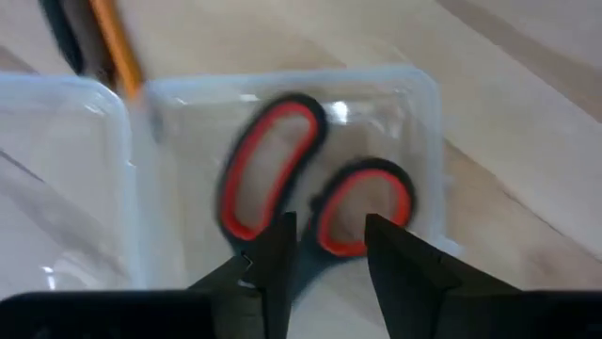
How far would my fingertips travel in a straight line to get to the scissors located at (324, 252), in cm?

3.7

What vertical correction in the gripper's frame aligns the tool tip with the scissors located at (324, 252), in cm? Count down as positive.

2.8

